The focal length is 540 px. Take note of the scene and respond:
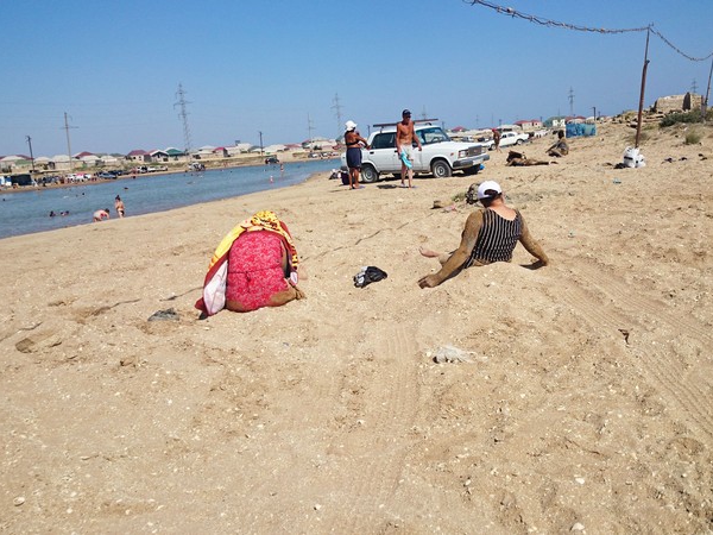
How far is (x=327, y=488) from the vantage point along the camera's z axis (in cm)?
276

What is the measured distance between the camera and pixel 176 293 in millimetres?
6277

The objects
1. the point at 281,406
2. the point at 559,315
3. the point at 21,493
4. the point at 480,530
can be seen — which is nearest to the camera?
the point at 480,530

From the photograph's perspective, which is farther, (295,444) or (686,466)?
(295,444)

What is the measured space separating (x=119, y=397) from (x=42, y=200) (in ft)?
145

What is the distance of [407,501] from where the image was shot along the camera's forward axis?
8.48 feet

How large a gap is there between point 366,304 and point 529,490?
9.73 feet

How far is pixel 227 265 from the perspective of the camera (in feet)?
16.8

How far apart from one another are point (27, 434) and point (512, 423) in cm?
297

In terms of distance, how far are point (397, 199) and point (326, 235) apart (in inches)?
137

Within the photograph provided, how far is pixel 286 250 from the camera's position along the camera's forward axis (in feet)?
17.8

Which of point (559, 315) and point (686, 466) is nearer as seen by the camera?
point (686, 466)

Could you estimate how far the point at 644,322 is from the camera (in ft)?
13.6

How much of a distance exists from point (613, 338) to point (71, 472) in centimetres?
366

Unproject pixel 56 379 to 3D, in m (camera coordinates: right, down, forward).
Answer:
(-2.23, 0.84, 4.17)

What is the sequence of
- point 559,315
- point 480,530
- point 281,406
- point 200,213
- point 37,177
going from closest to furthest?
point 480,530 → point 281,406 → point 559,315 → point 200,213 → point 37,177

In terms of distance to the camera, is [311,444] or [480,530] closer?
[480,530]

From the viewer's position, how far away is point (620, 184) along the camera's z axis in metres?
9.75

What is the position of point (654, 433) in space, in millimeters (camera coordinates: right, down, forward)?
(1608, 896, 2784)

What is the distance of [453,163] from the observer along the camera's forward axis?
51.4 feet

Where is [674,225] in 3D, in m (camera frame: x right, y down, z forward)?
(4.06, -0.54, 6.56)

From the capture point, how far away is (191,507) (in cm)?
274

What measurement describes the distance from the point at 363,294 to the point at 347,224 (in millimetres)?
4143
